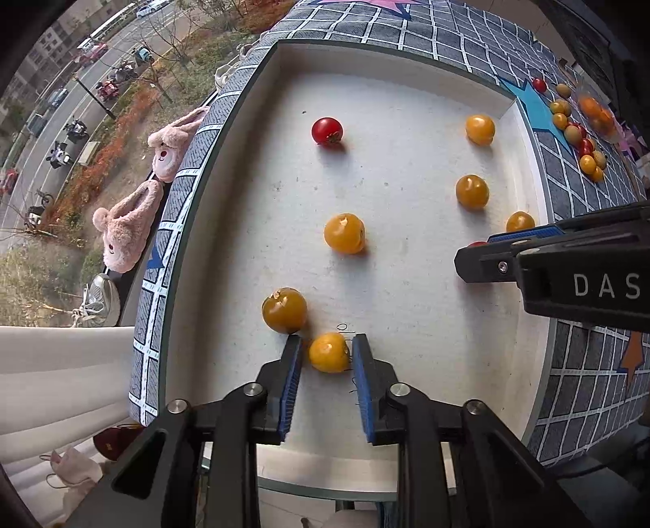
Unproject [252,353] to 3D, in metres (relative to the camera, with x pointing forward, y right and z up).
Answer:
(0.132, -0.042, -0.043)

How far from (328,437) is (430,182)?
0.560 feet

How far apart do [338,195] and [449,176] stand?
0.263 feet

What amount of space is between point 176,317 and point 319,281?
7.9cm

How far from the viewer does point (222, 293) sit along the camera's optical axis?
137mm

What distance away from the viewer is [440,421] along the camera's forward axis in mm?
65

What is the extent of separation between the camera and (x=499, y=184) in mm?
148

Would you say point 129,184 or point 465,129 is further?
point 129,184

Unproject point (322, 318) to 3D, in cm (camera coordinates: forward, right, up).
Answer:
(13.4, -0.3, -2.2)

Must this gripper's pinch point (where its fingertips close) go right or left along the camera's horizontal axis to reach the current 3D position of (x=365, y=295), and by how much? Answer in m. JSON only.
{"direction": "right", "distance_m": 0.020}

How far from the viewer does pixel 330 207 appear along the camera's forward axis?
0.143 meters

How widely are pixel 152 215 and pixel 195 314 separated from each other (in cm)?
58.9

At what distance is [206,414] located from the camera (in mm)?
68

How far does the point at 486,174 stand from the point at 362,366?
0.163m

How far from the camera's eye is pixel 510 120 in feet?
0.474

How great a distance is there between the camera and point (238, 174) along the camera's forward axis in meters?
0.146

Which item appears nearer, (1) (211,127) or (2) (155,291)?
(2) (155,291)

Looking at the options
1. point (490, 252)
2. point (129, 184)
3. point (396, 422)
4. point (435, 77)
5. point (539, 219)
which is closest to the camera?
point (396, 422)

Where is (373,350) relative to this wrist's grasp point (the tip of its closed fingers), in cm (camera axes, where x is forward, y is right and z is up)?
(0.1, 2.5, -0.5)

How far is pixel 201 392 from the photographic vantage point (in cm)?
12.8

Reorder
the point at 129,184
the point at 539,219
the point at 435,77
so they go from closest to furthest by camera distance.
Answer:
the point at 539,219, the point at 435,77, the point at 129,184

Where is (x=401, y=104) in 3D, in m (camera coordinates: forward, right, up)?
(0.158, 0.059, 0.137)

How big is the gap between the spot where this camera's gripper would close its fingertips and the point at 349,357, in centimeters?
1.5

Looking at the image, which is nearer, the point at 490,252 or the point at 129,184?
the point at 490,252

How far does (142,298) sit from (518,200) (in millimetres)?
286

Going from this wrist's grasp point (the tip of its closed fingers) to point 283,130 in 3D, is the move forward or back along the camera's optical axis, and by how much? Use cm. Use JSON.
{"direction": "forward", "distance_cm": 2.3}

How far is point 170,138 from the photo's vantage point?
0.460m
